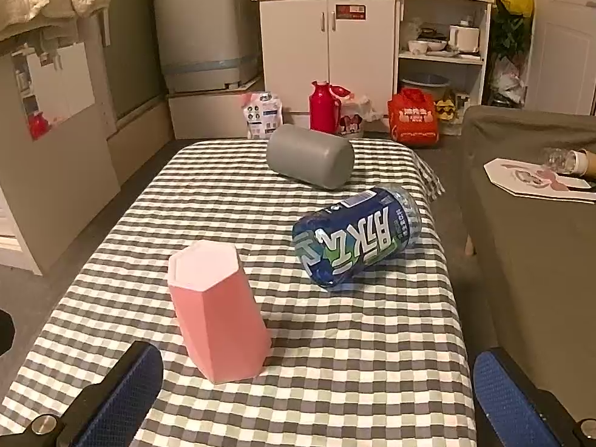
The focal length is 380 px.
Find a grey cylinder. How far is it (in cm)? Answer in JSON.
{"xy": [305, 154], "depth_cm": 46.7}
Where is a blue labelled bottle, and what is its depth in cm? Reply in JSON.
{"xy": [358, 231], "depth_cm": 32.2}
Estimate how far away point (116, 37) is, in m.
1.42
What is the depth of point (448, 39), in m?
1.84
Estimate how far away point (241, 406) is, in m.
0.25
